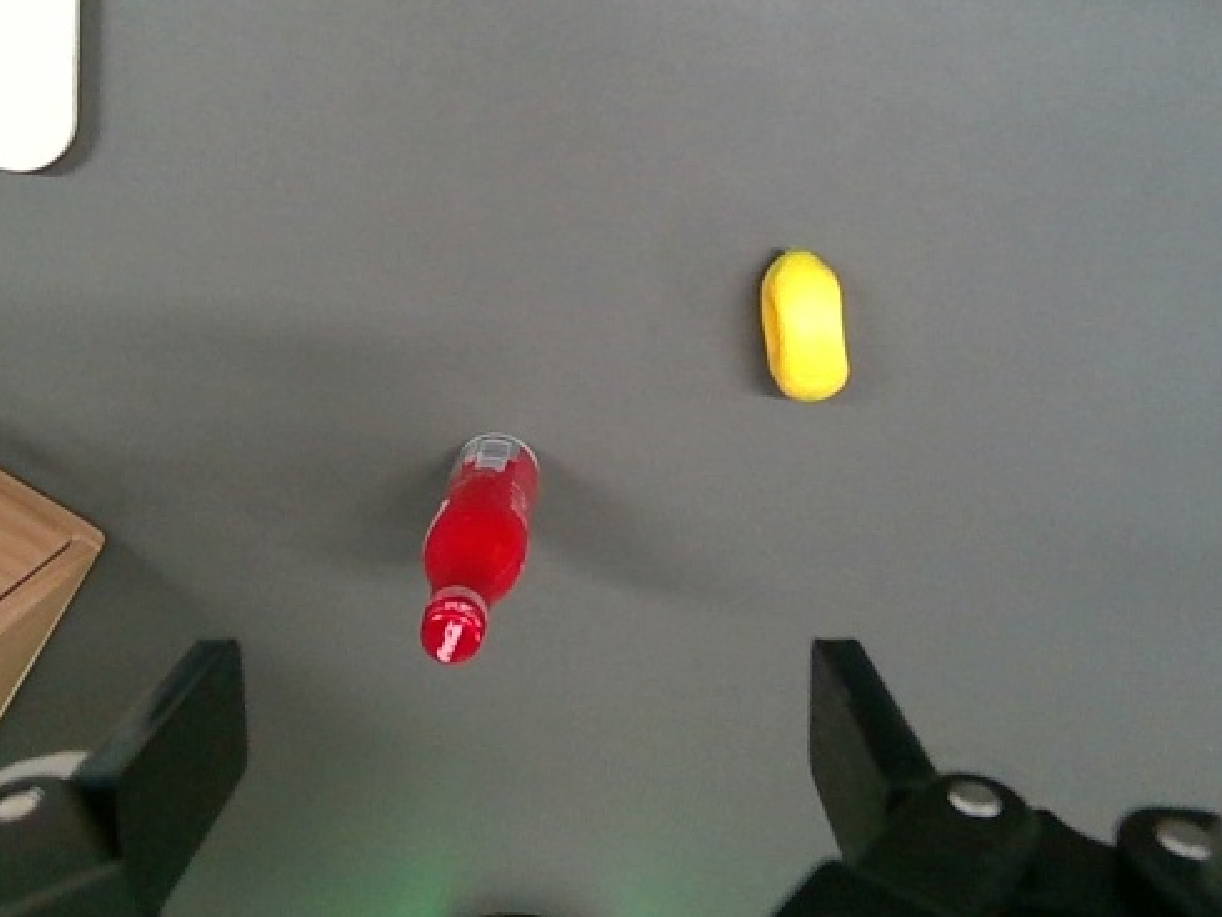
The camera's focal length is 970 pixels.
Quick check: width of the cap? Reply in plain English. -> That'd be about 2.8cm.
